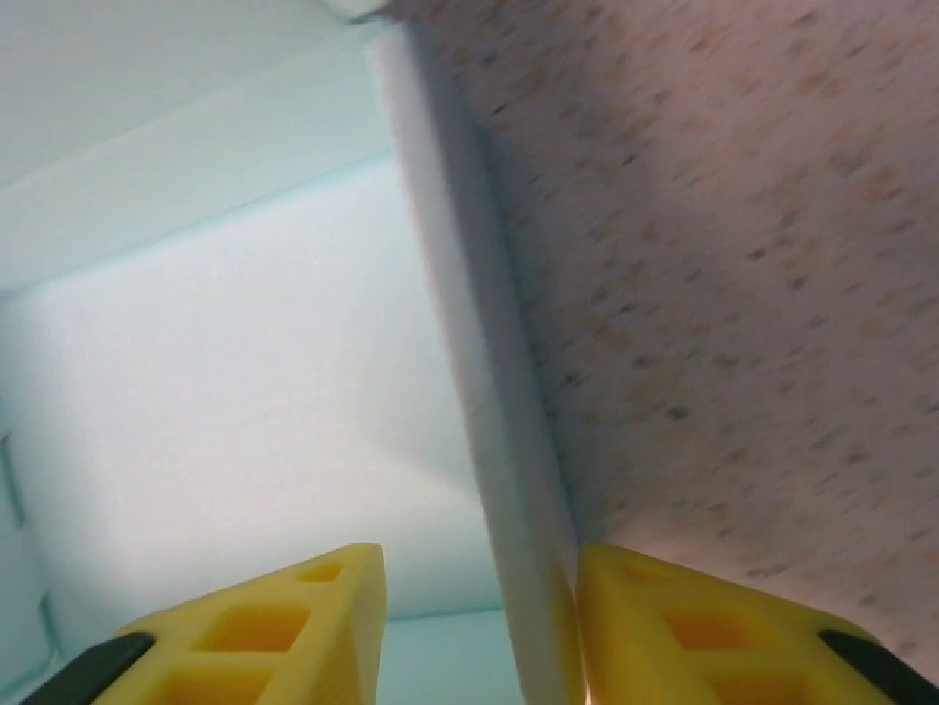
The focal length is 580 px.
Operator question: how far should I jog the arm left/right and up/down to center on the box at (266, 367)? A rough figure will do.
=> 5 centimeters left and 1 centimeter up.
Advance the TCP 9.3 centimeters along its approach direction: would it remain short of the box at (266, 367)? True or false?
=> False.
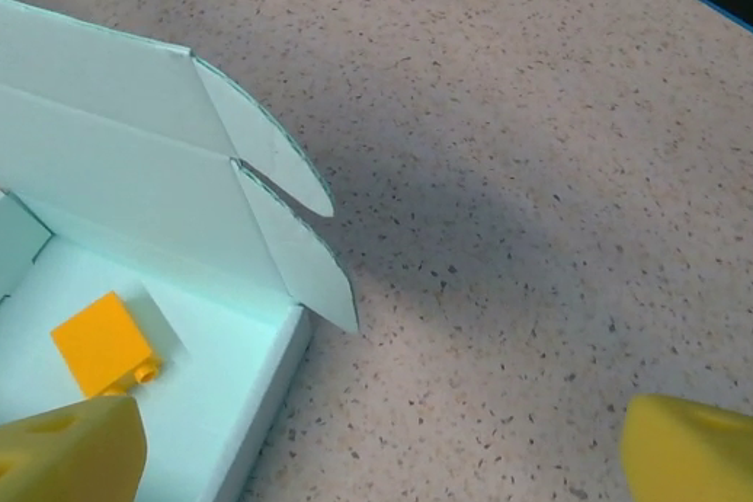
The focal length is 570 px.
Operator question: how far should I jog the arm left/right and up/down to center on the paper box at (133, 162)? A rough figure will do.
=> 7 centimeters left and 1 centimeter up.
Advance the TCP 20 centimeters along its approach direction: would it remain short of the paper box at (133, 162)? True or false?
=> False.
